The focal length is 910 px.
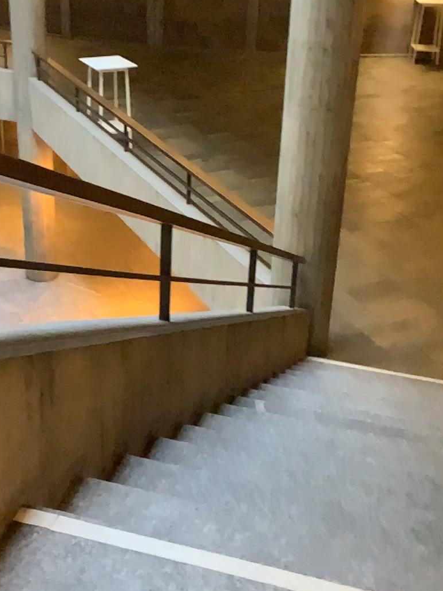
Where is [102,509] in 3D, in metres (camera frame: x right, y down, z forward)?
(-0.30, 0.55, 2.34)

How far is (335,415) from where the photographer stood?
418 cm

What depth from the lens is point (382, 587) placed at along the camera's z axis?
1.97 m

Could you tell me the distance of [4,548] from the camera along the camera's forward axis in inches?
77.6

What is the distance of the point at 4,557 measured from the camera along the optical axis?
1941 millimetres

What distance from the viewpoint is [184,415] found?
11.4 ft

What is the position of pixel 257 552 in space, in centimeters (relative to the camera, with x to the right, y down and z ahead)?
(8, 59, 212)

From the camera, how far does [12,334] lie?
2.05 m

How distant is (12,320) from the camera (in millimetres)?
2212

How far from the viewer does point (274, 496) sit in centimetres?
265

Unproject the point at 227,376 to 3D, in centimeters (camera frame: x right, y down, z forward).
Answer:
(3, 36, 407)

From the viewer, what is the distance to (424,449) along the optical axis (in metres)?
3.67
